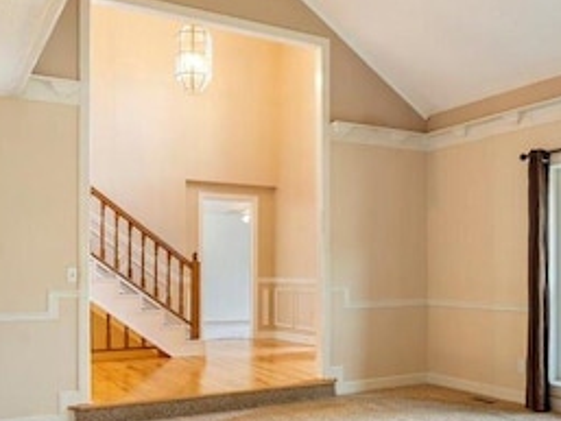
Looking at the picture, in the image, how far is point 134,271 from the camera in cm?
886

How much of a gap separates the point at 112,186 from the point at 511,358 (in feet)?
19.1

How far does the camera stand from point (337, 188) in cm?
640

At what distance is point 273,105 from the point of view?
404 inches

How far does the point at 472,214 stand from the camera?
20.4 ft

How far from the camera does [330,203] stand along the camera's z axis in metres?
6.36

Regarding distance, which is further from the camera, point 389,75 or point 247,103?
point 247,103

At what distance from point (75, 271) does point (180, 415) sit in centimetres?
144

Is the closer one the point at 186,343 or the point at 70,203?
the point at 70,203

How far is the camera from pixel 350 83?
660cm

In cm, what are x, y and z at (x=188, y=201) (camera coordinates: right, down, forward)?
(-128, -8, 951)

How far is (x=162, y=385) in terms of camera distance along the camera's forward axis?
603 cm

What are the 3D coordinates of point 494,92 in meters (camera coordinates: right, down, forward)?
(2.02, -1.09, 6.04)

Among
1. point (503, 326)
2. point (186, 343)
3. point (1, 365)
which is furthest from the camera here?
point (186, 343)

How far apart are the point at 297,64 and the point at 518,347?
19.3ft

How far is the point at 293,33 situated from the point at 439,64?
1410 millimetres

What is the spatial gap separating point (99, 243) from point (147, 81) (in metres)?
2.42

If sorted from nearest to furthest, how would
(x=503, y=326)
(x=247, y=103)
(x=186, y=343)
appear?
(x=503, y=326) < (x=186, y=343) < (x=247, y=103)

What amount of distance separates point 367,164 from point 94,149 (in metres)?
4.19

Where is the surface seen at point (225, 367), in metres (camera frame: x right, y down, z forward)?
(-0.58, 1.75, 7.02)

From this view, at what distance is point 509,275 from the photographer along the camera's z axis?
5744 mm

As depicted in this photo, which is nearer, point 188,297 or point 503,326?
point 503,326

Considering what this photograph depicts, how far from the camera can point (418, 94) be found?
22.1 feet
